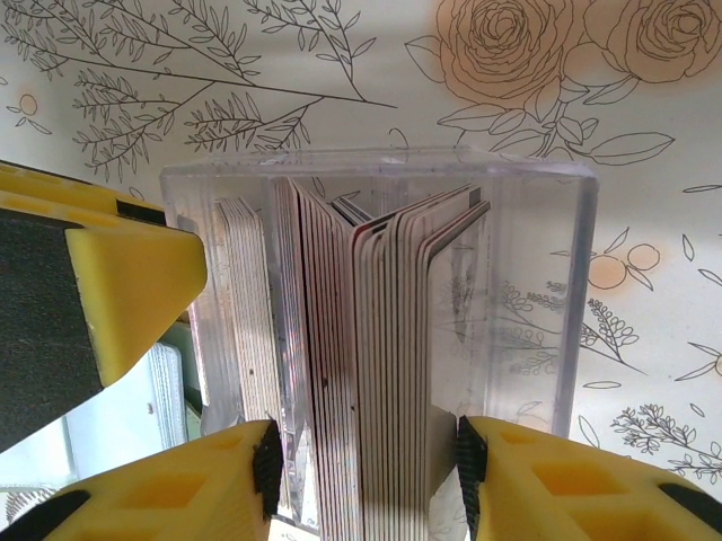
Query: Can you tell how much farther the camera is from the card holder at [542, 282] than from the point at [341, 446] in millimeters?
Result: 45 mm
Query: How do the point at [551, 138] and the point at [466, 449] compare, which is closer to the camera?
Result: the point at [466, 449]
Query: how much deeper in the frame is the point at [59, 242] than the point at [568, 525]
Report lengths in millimeters.
Result: 29 mm
Query: How far apart are the point at [466, 449] and the card holder at [542, 282] in real space, point to point in millimeters?
Result: 72 mm
